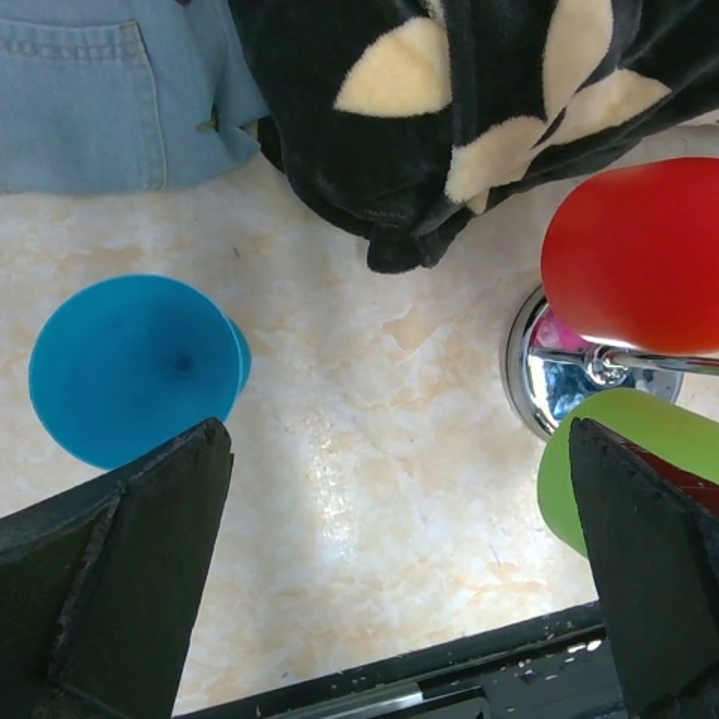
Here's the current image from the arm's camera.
To line up with the blue cloth at 48,96, the gripper must shift left.
Ignoring sideways offset, the blue cloth at 48,96 is ahead of the fingertips along the gripper's axis by 10.2 in.
